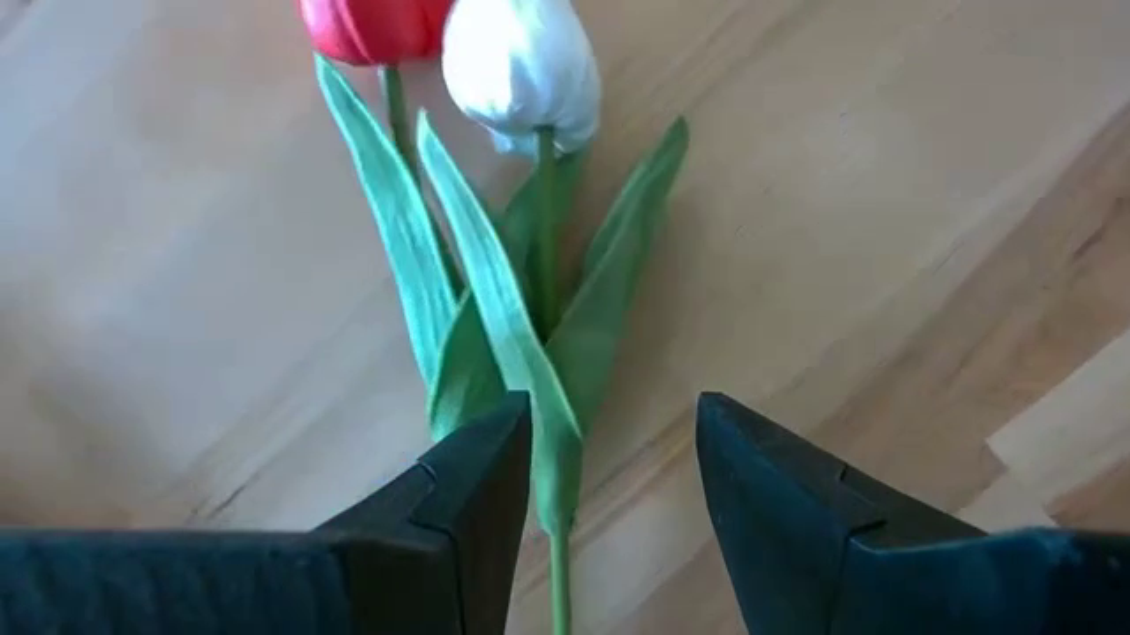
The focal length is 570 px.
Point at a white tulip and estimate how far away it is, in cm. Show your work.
Pixel: (521, 66)
Edge pixels: (444, 76), (599, 76)
Apparent size = 599 − 444 = 155 px
Actual size ≈ 3.0 cm
Distance = focal length × actual size / apparent size = 570 × 3.0 / 155 = 11.0 cm
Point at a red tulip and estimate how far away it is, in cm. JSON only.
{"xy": [375, 27], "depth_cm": 11.3}
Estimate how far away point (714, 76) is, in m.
0.134
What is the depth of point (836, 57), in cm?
13.2
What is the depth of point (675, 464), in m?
0.143
